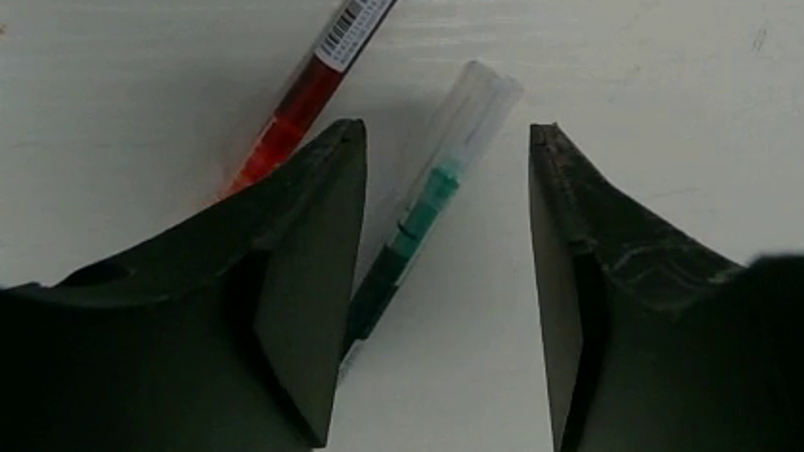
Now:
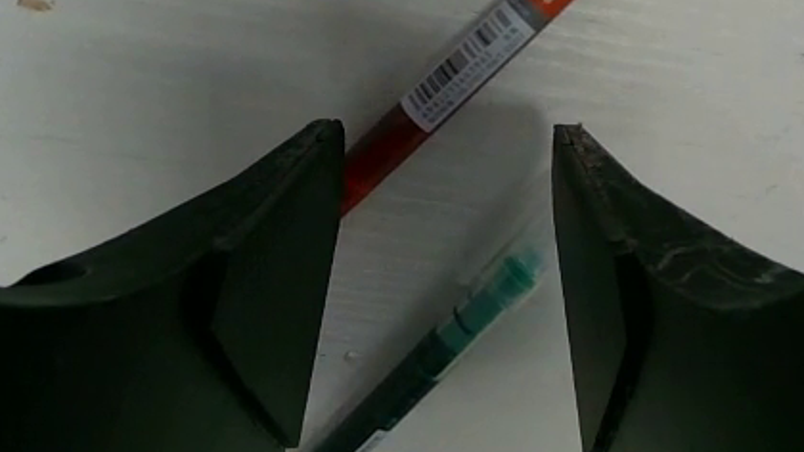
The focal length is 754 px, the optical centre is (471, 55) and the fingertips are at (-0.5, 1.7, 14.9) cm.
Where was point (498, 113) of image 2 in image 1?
[398, 48]
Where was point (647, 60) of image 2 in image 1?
out of view
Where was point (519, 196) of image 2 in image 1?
[433, 115]
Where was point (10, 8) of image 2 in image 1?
out of view
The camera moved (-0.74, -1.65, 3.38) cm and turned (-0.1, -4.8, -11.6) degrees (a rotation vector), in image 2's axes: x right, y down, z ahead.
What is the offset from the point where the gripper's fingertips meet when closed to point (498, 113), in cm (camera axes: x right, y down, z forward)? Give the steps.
In image 1: (398, 48)
Lens distortion: small
With the camera's turn undone = (398, 48) rotated by (0.1, 4.8, 11.6) degrees = (464, 39)
Disparity in y = 39 - 113 = -74 px
Pixels from centre = 39 - 55 = -16 px
Depth = (focal length * move down - pixels from centre * move ahead) / disparity = (754 * (-1.65) - (-16) * 3.38) / (-74) = (-1244.1 - (-54.08)) / (-74) = -1190.02 / (-74) = 16.1 cm
Right of the camera = (x - centre x) * depth / focal length = (498 - 471) * 16.1 / 754 = 0.6 cm
Down from the camera = (y - centre y) * depth / focal length = (113 - 55) * 16.1 / 754 = 1.2 cm
From the fingertips = (right, down, depth) - fingertips = (0.6, 1.2, 16.1) - (-0.5, 1.7, 14.9) = (1.1, -0.5, 1.2) cm
Between the fingers? maybe
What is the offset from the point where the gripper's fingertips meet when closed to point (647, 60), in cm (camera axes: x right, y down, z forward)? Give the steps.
In image 1: out of view, so can't triangulate
Depth ~ 16.0 cm
Right of the camera = (x - centre x) * depth / focal length = (647 - 471) * 16.0 / 754 = 3.7 cm
Down from the camera = (y - centre y) * depth / focal length = (60 - 55) * 16.0 / 754 = 0.1 cm
From the fingertips = (right, down, depth) - fingertips = (3.7, 0.1, 16.0) - (-0.5, 1.7, 14.9) = (4.2, -1.6, 1.1) cm
Between the fingers? no
